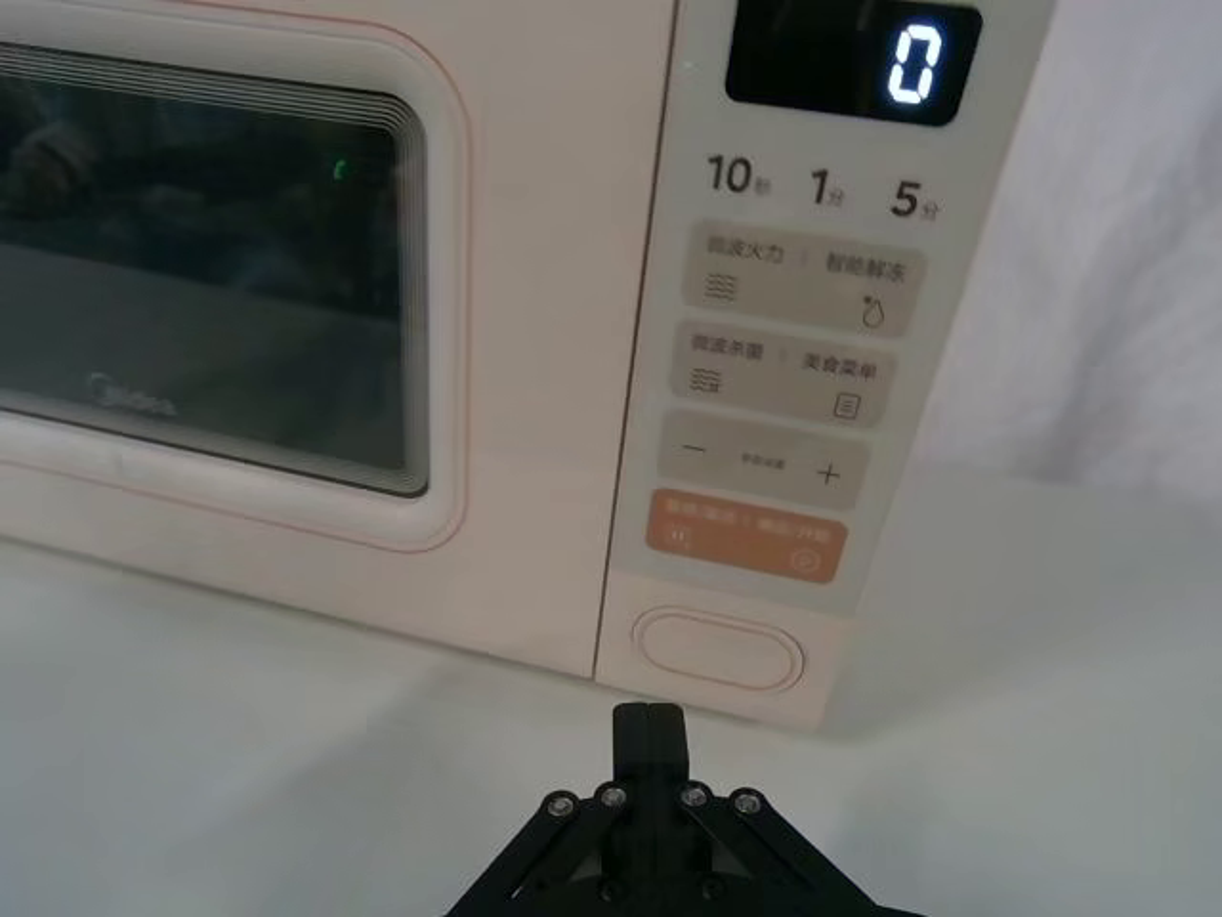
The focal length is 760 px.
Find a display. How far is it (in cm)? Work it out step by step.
Position in the image: (863, 58)
Edge pixels: (734, 43), (971, 68)
Size in pixels = √((971 − 734)² + (68 − 43)²) = 238 px
Real size ≈ 5.1 cm
Distance from the camera = focal length × real size ÷ size in pixels = 760 × 5.1 ÷ 238 = 16.3 cm
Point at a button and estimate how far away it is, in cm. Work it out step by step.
Position in the image: (711, 648)
Edge pixels: (634, 630), (803, 668)
Size in pixels = √((803 − 634)² + (668 − 630)²) = 173 px
Real size ≈ 5.7 cm
Distance from the camera = focal length × real size ÷ size in pixels = 760 × 5.7 ÷ 173 = 25.0 cm
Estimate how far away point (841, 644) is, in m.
0.239
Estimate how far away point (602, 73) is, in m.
0.177
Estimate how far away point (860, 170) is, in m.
0.174
